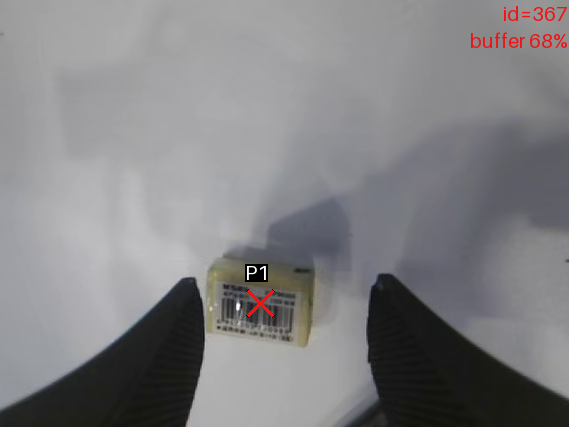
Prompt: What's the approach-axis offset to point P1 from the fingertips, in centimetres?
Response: 0.7 centimetres.

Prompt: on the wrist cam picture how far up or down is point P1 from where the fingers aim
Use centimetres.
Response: 1.1 centimetres down.

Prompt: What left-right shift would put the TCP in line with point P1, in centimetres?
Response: 0.6 centimetres to the left.

